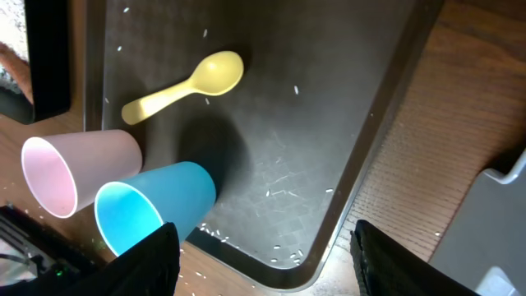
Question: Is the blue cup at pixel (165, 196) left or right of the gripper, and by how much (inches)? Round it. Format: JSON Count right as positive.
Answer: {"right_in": -3}

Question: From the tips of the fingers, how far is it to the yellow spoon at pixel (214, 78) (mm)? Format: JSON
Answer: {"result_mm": 167}

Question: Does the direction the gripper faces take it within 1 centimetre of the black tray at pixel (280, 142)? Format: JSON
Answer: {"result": false}

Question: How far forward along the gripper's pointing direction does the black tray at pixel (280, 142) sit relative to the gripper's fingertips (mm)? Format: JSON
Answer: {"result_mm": 137}

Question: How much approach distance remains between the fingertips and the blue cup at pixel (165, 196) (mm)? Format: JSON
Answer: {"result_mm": 99}

